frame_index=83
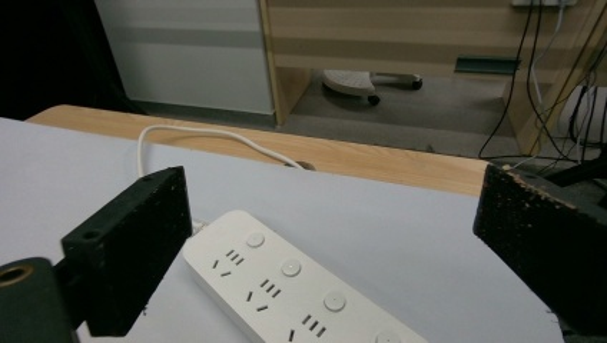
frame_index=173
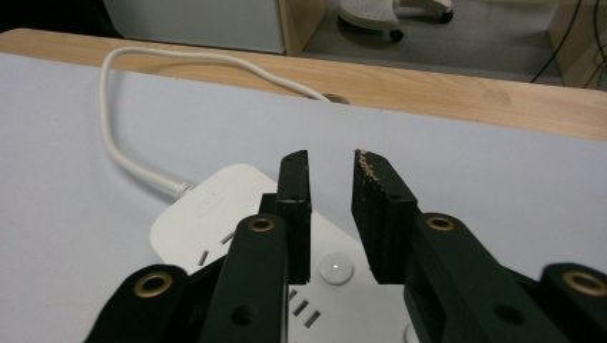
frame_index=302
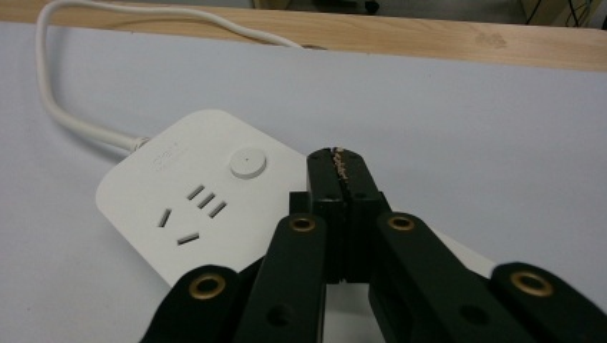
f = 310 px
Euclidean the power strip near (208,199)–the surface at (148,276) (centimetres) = 5
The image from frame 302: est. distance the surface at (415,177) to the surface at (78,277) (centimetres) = 16
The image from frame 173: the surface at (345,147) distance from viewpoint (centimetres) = 23
